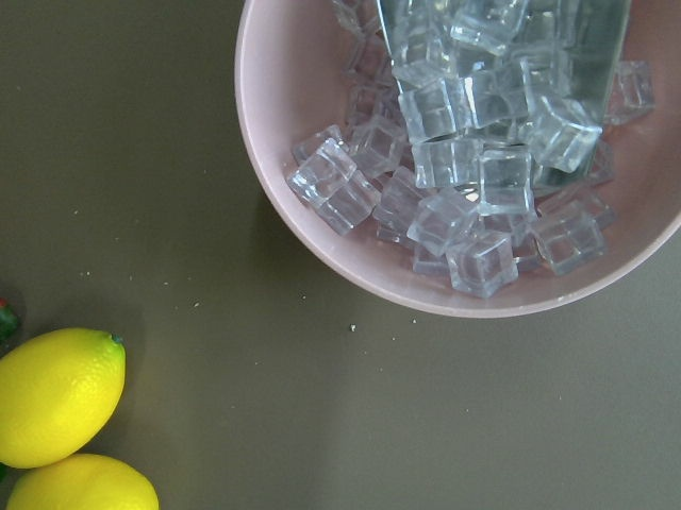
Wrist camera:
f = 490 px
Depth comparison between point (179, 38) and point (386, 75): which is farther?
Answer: Point (179, 38).
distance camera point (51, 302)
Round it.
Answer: 32 cm.
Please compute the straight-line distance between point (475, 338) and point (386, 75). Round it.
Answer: 16 cm.
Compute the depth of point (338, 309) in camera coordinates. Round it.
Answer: 31 cm.
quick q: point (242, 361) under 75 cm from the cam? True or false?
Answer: True.
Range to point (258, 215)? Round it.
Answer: 31 cm.
